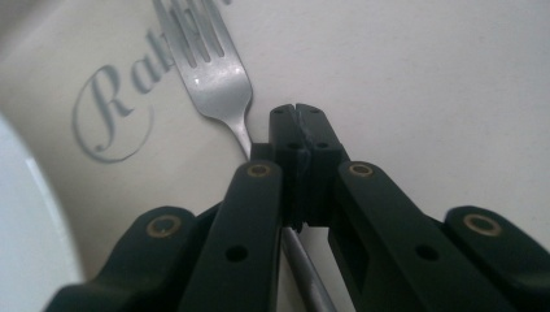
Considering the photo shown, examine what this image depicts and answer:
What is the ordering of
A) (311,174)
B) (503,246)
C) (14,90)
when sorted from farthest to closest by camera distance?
1. (14,90)
2. (311,174)
3. (503,246)

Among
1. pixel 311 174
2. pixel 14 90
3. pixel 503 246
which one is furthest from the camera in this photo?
pixel 14 90

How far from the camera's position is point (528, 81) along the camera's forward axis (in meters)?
0.123

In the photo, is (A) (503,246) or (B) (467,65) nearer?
(A) (503,246)

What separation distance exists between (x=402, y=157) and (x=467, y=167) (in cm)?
2.8

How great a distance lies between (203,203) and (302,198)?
41 millimetres

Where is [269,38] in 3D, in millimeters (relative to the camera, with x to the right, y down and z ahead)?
(-2, -48, 116)

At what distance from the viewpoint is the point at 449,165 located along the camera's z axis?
0.115m

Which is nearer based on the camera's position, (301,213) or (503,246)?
(503,246)

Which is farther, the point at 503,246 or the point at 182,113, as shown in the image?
the point at 182,113

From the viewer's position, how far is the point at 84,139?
4.12 inches

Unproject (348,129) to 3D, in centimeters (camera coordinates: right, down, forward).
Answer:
(3.0, -1.1, 11.4)

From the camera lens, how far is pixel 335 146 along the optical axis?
84 millimetres

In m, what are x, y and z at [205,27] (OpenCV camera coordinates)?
(-0.028, -0.052, 0.114)

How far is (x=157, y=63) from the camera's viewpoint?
0.364 feet

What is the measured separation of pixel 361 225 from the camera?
6.6cm

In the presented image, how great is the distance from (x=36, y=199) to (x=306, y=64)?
0.325 ft

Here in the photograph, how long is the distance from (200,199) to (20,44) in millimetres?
91

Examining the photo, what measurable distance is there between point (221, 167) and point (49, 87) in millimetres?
71

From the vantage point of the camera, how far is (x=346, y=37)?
11.8 cm

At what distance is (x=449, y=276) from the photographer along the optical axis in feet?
0.160

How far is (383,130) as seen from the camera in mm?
115
